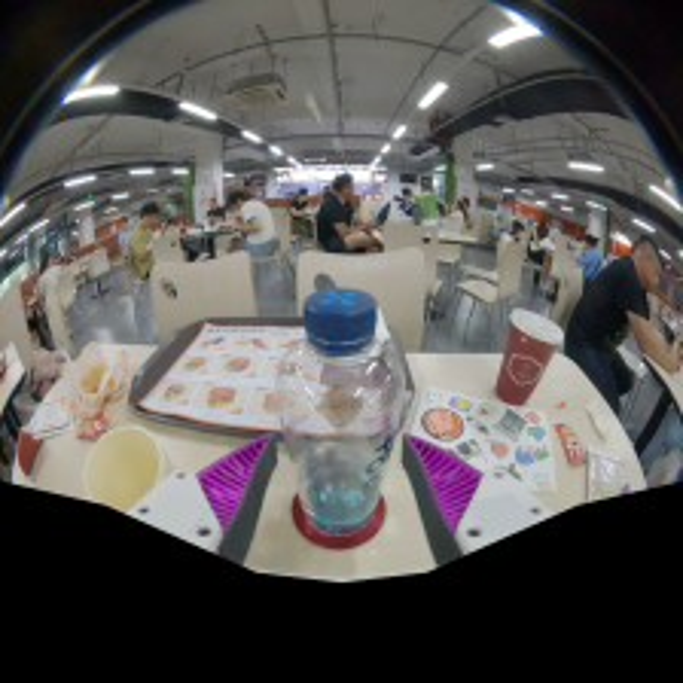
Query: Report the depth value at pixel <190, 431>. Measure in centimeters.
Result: About 28.7 centimeters.
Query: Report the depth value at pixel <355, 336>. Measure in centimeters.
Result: About 10.0 centimeters.
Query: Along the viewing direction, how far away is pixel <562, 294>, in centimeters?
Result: About 89.9 centimeters.
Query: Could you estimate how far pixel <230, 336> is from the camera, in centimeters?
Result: About 48.0 centimeters.
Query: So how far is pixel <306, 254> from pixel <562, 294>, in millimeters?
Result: About 1149 millimeters.
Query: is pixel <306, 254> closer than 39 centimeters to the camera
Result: No.
